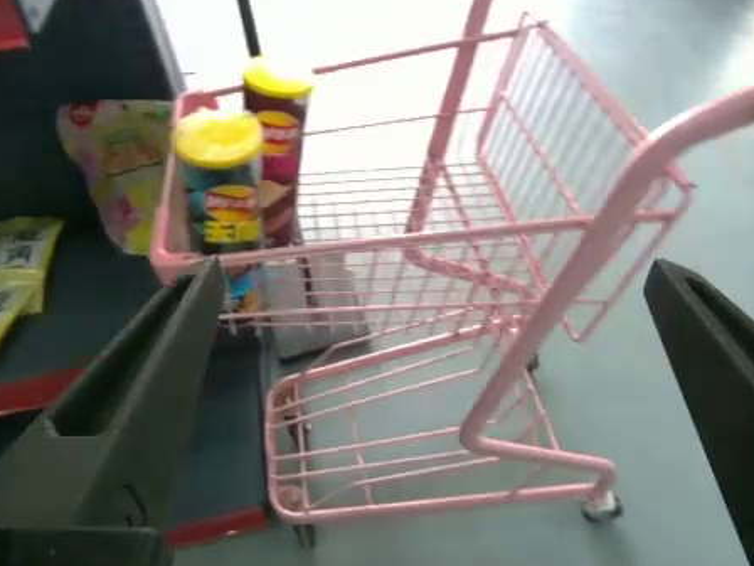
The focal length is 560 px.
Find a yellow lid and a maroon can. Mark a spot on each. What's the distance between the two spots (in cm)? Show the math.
Yellow lid: at (217, 135), depth ~ 42.0 cm
Maroon can: at (278, 86), depth ~ 49.7 cm
Difference across the image ~ 7.3 cm
Depth difference = 49.7 - 42.0 = 7.7 cm
Distance = sqrt(difference across the image**2 + depth difference**2) = sqrt(7.3**2 + 7.7**2) = 10.6 cm
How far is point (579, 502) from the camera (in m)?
1.073
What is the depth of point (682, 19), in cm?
254.8
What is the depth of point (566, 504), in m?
1.071
